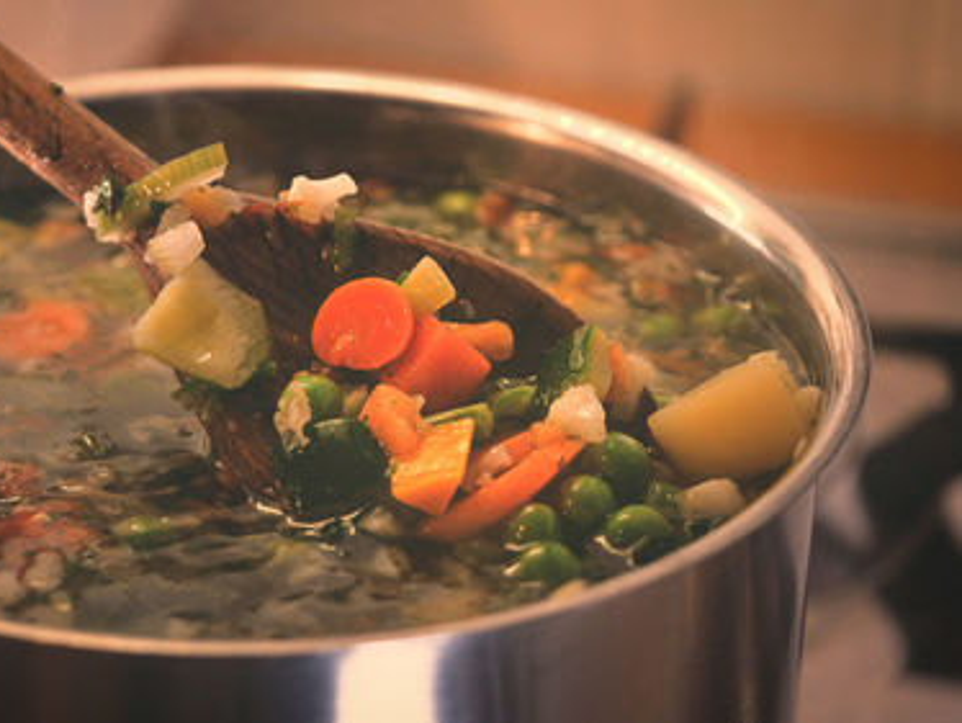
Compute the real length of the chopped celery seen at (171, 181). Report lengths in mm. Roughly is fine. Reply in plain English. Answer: It's about 18 mm long.
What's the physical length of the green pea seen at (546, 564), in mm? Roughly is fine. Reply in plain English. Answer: Approximately 10 mm.
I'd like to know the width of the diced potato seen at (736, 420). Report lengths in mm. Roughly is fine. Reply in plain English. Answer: 15 mm
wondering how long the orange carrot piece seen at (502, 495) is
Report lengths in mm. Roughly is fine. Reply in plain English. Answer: Roughly 26 mm at its longest.
